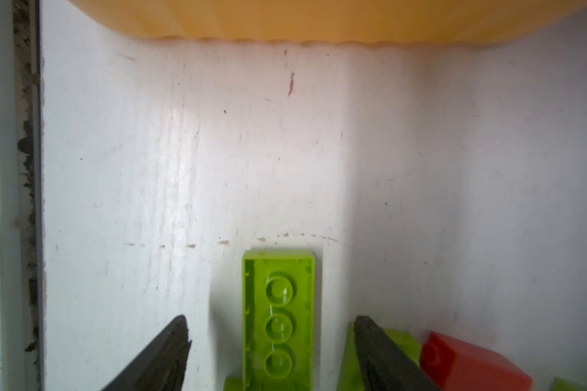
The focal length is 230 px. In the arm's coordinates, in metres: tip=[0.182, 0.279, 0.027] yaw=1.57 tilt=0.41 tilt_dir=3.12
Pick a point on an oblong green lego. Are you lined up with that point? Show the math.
Oblong green lego: at (279, 313)
Spot straight below the gripper: (266, 315)
Error right in the picture ≈ 0.006 m
Error up in the picture ≈ 0.001 m
Picture right, in the arm's axes = (cos(yaw), sin(yaw)) = (cos(1.57), sin(1.57)) = (0.001, 1.000)
Picture up, in the arm's axes = (-sin(yaw), cos(yaw)) = (-1.000, 0.001)
Move = error right * picture right + error up * picture up = 0.006 * (0.001, 1.000) + 0.001 * (-1.000, 0.001) = (-0.001, 0.006) m
Goal = tip + move = (0.182, 0.279) + (-0.001, 0.006) = (0.181, 0.285) m
Length of the move = sqrt((-0.001)^2 + 0.006^2) = 0.006 m
Lined up (within 0.02 m)? 0.006 < 0.02, so yes
